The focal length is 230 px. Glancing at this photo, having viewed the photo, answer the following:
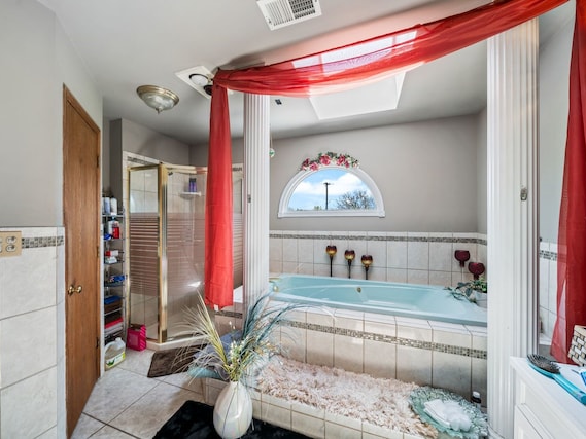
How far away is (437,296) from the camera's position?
232 cm

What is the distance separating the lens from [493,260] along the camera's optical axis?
125 centimetres

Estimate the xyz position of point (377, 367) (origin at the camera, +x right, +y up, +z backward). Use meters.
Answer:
(0.54, -0.97, -1.53)

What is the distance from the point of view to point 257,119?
66.4 inches

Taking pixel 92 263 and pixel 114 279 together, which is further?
pixel 114 279

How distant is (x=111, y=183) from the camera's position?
2.35 meters

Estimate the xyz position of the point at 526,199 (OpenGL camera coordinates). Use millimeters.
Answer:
(1126, 95, -1193)

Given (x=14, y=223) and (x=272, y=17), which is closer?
(x=14, y=223)

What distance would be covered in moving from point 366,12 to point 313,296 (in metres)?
2.47

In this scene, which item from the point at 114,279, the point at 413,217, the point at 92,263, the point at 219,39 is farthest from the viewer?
the point at 413,217

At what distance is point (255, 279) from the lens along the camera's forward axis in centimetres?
170

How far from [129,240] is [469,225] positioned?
12.2 ft

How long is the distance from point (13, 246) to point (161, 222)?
4.71 ft

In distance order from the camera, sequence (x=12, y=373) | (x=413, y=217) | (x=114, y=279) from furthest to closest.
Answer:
1. (x=413, y=217)
2. (x=114, y=279)
3. (x=12, y=373)

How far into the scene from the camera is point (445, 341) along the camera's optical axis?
1.46 meters

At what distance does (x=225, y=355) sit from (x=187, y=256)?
5.12 feet

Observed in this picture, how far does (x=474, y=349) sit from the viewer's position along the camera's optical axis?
4.65ft

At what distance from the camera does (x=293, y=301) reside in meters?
1.85

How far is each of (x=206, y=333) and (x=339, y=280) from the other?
186cm

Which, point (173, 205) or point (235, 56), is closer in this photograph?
point (235, 56)

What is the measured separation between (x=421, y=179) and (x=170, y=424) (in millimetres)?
3123

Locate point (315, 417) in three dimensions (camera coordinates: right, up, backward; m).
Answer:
(0.12, -1.10, -1.28)

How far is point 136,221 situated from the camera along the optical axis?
2.44 m
